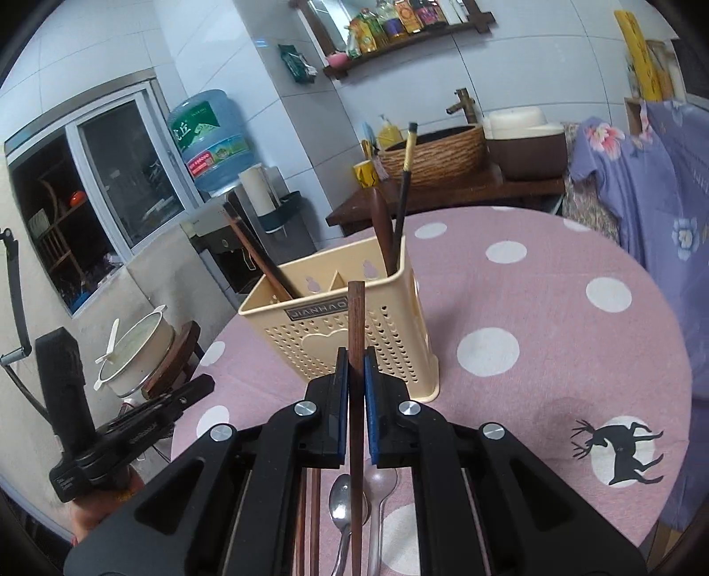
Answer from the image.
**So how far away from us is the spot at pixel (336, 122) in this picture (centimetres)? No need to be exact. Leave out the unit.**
103

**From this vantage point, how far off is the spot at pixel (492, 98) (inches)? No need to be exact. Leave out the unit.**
31

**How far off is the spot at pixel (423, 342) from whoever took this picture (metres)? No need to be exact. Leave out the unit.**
0.21

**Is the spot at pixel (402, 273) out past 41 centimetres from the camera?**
no

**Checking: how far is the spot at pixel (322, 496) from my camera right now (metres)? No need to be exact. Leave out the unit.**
0.20

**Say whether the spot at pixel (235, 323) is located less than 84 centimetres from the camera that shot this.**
yes

